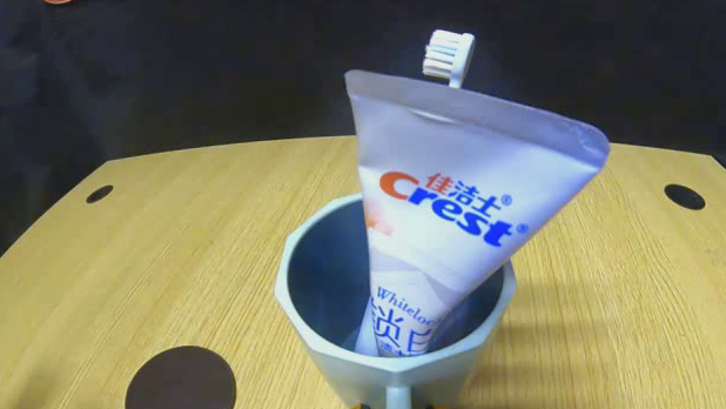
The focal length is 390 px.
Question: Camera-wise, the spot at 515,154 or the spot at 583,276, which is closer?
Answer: The spot at 515,154 is closer to the camera.

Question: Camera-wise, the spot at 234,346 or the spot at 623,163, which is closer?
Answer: The spot at 234,346 is closer to the camera.

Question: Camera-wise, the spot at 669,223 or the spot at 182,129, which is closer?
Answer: The spot at 669,223 is closer to the camera.

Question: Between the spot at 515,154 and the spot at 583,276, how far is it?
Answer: ~233 millimetres

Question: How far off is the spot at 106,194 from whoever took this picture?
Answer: I'd say 489 millimetres.

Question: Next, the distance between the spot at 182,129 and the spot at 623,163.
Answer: They're about 636 millimetres apart.

